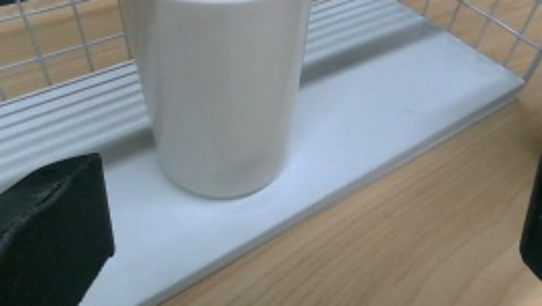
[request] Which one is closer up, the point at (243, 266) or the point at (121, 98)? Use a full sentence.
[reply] Of the point at (243, 266) and the point at (121, 98), nearest the camera position is the point at (243, 266).
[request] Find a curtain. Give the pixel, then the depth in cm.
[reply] I can't spot any curtain.
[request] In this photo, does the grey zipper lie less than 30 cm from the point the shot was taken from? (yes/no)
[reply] I don't see any grey zipper in this image.
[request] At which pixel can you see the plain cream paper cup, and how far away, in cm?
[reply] (214, 60), 16 cm
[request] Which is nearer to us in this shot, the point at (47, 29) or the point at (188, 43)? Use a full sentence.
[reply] Of the point at (47, 29) and the point at (188, 43), the camera is closer to the point at (188, 43).
